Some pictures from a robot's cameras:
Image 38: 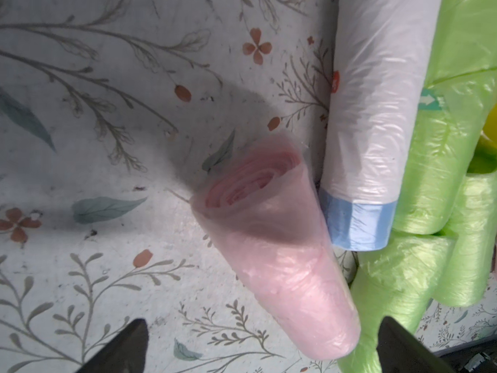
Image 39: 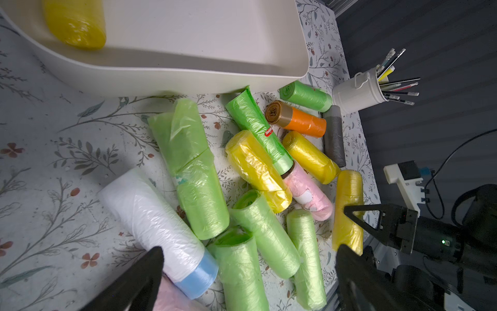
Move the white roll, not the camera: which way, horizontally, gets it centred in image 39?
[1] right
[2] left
[1] right

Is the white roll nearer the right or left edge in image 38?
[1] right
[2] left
[1] right

